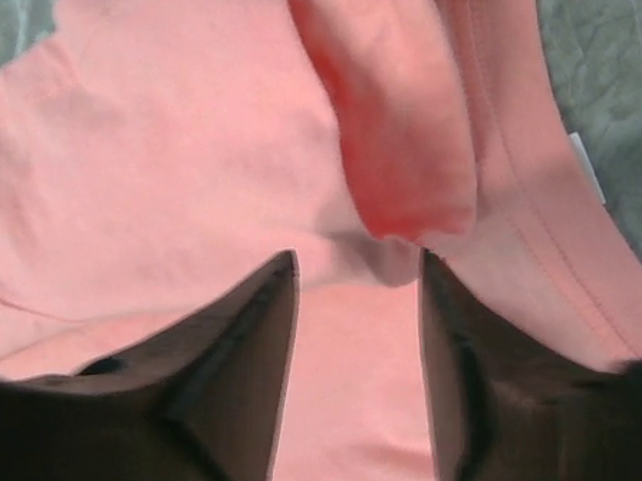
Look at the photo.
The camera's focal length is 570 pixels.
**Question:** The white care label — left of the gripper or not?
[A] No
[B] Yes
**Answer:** A

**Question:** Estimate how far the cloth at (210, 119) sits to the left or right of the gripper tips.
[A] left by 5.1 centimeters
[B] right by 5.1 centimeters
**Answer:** A

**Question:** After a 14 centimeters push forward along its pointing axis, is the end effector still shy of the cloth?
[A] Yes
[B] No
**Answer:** B

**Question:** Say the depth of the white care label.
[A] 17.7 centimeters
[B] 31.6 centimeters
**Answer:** A

